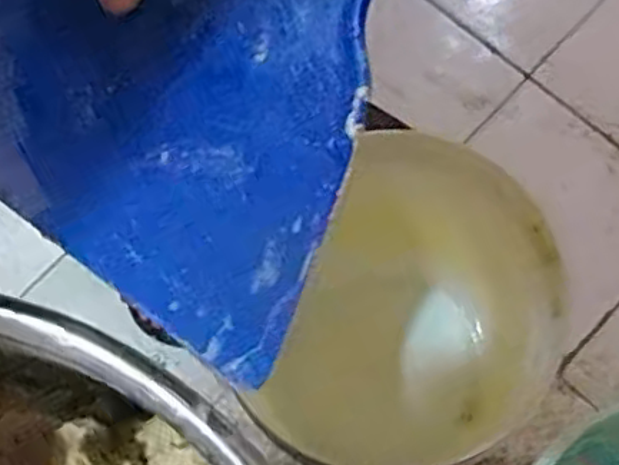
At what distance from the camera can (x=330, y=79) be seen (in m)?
0.25

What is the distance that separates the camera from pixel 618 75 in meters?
1.27

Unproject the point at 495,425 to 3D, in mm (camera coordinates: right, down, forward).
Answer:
(240, 250, 1019)

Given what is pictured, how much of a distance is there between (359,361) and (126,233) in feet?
2.89

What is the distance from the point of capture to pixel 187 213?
0.28 metres

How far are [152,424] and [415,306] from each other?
0.64m

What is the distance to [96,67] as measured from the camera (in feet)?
0.94

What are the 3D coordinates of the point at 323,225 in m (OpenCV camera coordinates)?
(0.004, -0.001, 0.252)

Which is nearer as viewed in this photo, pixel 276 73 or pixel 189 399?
pixel 276 73

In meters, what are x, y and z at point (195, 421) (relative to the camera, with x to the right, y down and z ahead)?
(-0.052, 0.086, 0.359)

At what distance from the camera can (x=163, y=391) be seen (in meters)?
0.37

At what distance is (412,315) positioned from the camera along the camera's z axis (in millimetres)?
1107

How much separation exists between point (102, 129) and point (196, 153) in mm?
37

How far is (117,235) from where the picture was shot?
0.28 m

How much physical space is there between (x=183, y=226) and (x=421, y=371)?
2.822 feet

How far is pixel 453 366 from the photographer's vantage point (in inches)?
41.60

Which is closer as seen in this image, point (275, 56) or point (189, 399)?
point (275, 56)

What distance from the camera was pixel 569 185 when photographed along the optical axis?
3.854ft

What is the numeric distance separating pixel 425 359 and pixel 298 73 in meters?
0.88

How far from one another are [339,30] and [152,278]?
0.334 ft
